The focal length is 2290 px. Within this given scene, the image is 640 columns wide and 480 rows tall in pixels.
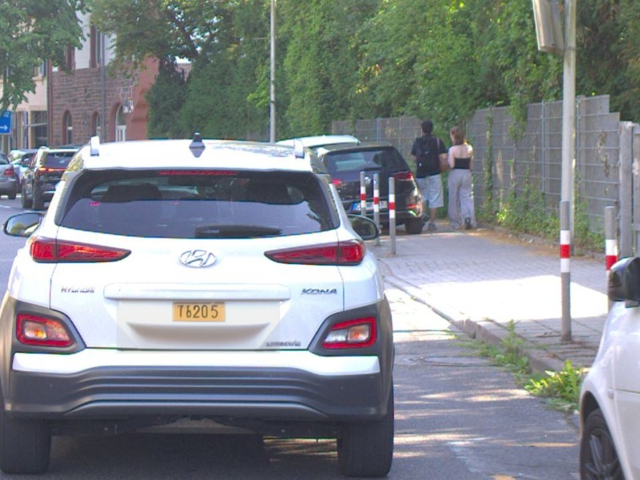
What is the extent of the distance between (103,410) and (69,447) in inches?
23.4

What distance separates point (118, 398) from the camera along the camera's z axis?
9588mm

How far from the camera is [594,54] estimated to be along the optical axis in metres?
29.9

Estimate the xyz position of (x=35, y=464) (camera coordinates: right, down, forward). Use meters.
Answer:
(-1.24, 0.97, 9.98)

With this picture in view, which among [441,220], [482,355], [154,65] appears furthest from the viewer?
[154,65]

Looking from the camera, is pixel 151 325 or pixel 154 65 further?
pixel 154 65

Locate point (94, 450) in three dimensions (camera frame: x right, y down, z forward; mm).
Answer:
(-992, 922, 10090)

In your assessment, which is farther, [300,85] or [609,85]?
[300,85]

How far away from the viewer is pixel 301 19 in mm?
60636

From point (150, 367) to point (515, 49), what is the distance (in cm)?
2480

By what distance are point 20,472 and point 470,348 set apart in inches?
317

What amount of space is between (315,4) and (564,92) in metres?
24.8

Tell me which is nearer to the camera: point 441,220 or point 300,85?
point 441,220

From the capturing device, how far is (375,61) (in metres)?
50.0

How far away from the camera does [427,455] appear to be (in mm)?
11784

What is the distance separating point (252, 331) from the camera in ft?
31.8

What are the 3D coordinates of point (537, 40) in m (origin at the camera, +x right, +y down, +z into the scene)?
(3.01, -2.75, 31.89)

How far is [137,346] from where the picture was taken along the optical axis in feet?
31.7

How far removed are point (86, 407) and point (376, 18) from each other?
132 feet

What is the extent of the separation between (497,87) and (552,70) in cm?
618

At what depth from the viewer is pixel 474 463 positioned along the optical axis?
1159 cm

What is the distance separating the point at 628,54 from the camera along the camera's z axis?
30641mm

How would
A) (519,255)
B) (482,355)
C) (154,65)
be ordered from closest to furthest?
(482,355) → (519,255) → (154,65)
